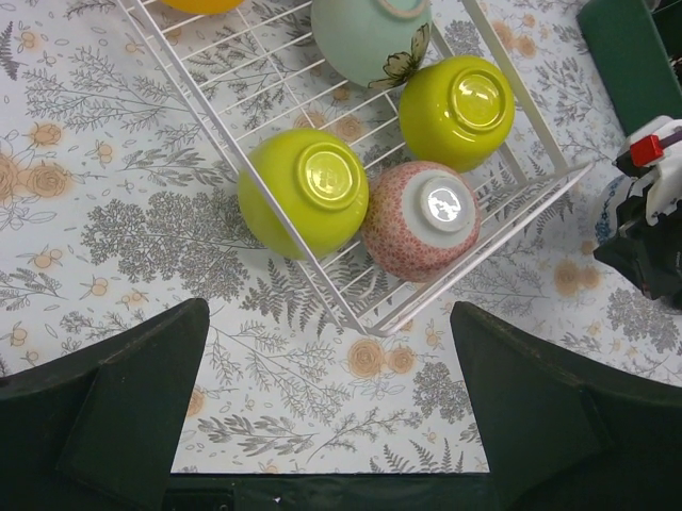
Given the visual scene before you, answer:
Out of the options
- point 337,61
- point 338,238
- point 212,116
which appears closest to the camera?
point 212,116

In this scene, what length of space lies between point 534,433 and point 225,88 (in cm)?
39.5

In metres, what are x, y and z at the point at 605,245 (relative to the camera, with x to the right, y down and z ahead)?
(0.291, -0.015, 0.441)

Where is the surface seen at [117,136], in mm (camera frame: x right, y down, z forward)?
(-188, -107, 363)

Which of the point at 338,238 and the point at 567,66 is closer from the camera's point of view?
the point at 338,238

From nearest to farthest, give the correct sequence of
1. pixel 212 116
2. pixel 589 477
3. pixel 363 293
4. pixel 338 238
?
pixel 589 477 < pixel 212 116 < pixel 338 238 < pixel 363 293

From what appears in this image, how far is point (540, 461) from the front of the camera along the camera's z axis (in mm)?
87

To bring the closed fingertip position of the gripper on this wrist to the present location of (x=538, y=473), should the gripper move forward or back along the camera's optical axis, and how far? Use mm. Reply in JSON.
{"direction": "back", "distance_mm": 61}

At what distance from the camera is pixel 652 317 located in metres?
0.570

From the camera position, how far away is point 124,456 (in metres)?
0.092

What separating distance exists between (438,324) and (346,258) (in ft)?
0.418

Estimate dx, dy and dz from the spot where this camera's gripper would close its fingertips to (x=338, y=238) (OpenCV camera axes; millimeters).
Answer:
(6, -34, 180)

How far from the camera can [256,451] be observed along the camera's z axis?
38.3 cm

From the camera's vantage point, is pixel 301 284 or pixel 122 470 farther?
pixel 301 284

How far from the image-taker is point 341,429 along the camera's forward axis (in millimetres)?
411

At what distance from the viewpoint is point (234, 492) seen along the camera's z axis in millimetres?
376

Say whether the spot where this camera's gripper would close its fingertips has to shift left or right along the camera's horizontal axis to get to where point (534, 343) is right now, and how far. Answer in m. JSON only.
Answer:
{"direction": "right", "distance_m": 0.051}

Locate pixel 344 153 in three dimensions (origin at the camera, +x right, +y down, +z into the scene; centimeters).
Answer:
(0.9, -8.0, 31.8)

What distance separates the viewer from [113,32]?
36.8 centimetres

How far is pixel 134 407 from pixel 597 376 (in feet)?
0.327

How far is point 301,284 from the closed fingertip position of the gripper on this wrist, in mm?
261

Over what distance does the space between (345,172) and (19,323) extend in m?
0.284

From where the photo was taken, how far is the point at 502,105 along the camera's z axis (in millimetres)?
376

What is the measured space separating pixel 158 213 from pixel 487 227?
356 millimetres

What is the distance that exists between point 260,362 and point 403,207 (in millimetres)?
193

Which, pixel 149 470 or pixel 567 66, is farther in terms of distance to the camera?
pixel 567 66

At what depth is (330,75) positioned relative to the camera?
0.435m
